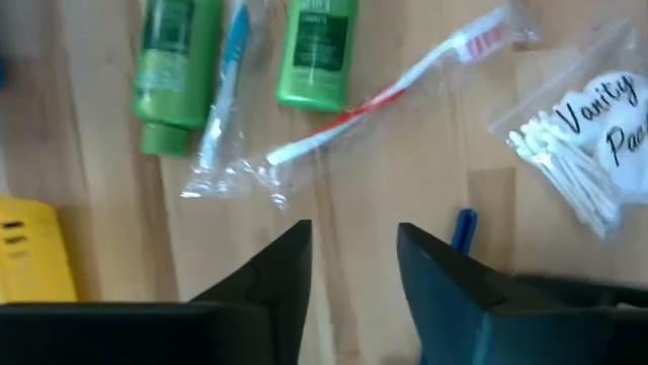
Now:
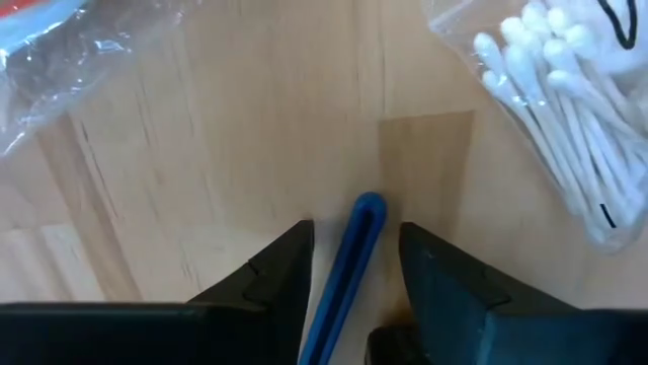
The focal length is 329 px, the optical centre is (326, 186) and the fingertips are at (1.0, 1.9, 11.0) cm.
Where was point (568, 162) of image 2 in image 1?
[570, 191]
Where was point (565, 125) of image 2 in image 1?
[562, 170]
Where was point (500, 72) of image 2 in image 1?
[524, 147]
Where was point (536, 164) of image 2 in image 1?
[555, 195]
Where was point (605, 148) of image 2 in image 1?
[587, 182]
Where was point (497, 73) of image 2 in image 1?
[523, 148]
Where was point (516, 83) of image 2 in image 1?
[533, 152]
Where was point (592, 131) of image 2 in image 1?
[576, 173]
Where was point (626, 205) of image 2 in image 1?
[607, 209]
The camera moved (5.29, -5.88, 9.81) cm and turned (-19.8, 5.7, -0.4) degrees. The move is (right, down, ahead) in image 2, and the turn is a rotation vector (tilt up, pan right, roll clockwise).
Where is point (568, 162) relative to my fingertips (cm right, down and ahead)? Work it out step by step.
Match in image 1: (570, 191)
Lens distortion: small
Without the rotation = (570, 191) rotated by (19.8, -5.7, 0.4) degrees = (534, 78)
Disparity in y = 78 - 162 = -84 px
Pixels from centre = 78 - 186 = -108 px
Depth = (focal length * move down - pixels from centre * move ahead) / disparity = (329 * (-5.88) - (-108) * 9.81) / (-84) = (-1934.52 - (-1059.48)) / (-84) = -875.04 / (-84) = 10.4 cm
Right of the camera ≈ 7.8 cm
Down from the camera ≈ -0.8 cm
From the fingertips = (right, down, depth) - fingertips = (7.8, -0.8, 10.4) - (1.0, 1.9, 11.0) = (6.8, -2.7, -0.6) cm
Between the fingers? no
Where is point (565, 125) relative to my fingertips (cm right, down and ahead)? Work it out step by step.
Match in image 1: (562, 170)
Lens distortion: small
Without the rotation = (562, 170) rotated by (19.8, -5.7, 0.4) degrees = (532, 56)
Disparity in y = 56 - 125 = -69 px
Pixels from centre = 56 - 186 = -130 px
Depth = (focal length * move down - pixels from centre * move ahead) / disparity = (329 * (-5.88) - (-130) * 9.81) / (-69) = (-1934.52 - (-1275.3)) / (-69) = -659.22 / (-69) = 9.6 cm
Right of the camera = (x - centre x) * depth / focal length = (565 - 326) * 9.6 / 329 = 7.0 cm
Down from the camera = (y - centre y) * depth / focal length = (125 - 186) * 9.6 / 329 = -1.8 cm
From the fingertips = (right, down, depth) - fingertips = (7.0, -1.8, 9.6) - (1.0, 1.9, 11.0) = (6.0, -3.7, -1.4) cm
Between the fingers? no
